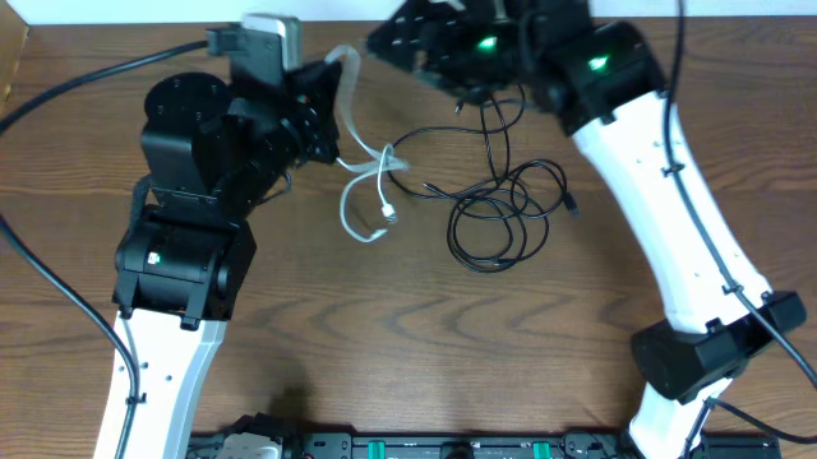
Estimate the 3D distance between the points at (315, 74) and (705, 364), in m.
0.390
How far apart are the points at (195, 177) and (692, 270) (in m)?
0.360
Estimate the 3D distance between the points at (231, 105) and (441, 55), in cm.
22.0
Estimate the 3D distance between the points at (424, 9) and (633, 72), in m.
0.207
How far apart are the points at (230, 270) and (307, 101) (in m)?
0.157
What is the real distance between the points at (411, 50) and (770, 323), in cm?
38.2
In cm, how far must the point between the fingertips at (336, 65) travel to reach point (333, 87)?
2.6
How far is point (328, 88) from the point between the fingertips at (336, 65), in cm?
2.8
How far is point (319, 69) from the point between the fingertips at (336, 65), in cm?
4.2
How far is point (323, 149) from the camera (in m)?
0.513
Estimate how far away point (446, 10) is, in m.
0.538
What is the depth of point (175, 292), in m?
0.403
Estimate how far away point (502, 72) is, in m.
0.532
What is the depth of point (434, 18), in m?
0.556
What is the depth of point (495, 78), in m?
0.544
